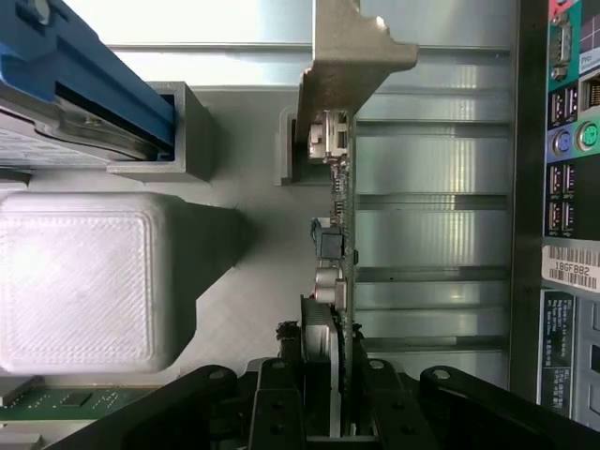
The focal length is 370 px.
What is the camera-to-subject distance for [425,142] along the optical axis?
19.8 centimetres

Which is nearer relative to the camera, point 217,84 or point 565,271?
point 565,271

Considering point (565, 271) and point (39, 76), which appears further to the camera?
point (565, 271)

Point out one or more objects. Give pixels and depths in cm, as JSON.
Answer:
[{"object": "tray", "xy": [288, 150], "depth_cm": 15.4}, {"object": "gpu", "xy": [344, 253], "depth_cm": 12.5}]

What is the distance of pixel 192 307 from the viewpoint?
0.227 feet

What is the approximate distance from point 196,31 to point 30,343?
0.612 ft

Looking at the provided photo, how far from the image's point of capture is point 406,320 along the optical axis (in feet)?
0.67

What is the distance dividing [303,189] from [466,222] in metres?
0.09

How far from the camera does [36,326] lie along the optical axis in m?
0.06

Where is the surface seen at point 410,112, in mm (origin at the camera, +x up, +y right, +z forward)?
(63, 60, 198)

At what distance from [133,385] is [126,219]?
0.575 ft

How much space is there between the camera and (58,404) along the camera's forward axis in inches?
7.01

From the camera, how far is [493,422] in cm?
8.6

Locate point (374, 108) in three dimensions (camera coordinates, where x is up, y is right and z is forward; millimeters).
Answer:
(65, 40, 198)

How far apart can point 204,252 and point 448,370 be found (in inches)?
3.03

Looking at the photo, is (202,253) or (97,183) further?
(97,183)

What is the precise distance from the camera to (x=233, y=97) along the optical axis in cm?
19.3

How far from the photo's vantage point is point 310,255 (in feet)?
0.65
